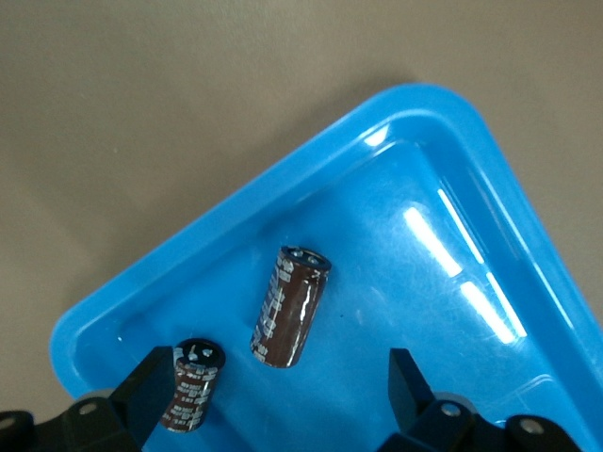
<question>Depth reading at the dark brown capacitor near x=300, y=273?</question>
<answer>about 183mm</answer>
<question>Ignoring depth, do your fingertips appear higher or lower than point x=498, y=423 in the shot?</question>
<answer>higher</answer>
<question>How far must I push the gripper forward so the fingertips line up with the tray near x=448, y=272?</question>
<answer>about 47mm</answer>
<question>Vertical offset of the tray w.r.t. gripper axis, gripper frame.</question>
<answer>up: 34mm</answer>
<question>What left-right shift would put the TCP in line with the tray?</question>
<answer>right: 93mm</answer>
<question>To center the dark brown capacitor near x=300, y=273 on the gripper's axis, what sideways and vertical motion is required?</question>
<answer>right: 8mm, up: 39mm</answer>
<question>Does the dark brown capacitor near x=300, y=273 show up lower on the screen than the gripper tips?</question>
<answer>no</answer>
